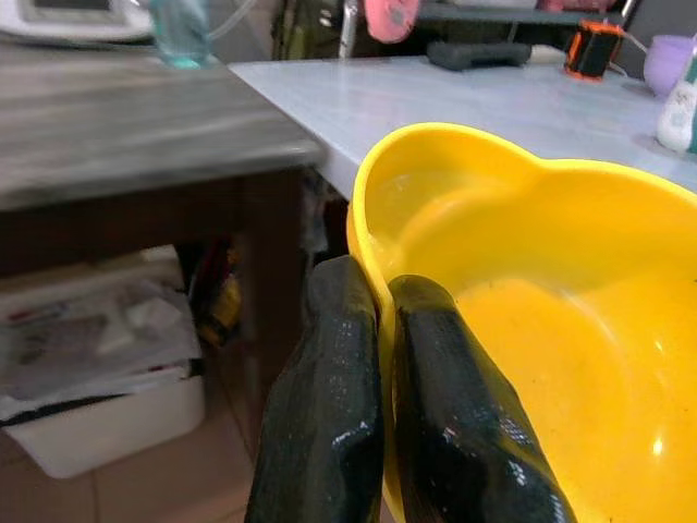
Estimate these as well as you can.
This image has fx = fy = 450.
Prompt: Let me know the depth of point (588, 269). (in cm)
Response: ~13.9 centimetres

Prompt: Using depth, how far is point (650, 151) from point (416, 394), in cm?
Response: ~52.9 centimetres

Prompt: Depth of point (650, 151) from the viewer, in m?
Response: ~0.466 metres

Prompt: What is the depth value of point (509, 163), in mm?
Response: ~122 millimetres

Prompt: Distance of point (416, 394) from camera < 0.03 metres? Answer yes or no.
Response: No

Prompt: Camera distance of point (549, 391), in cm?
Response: ~13.3 centimetres

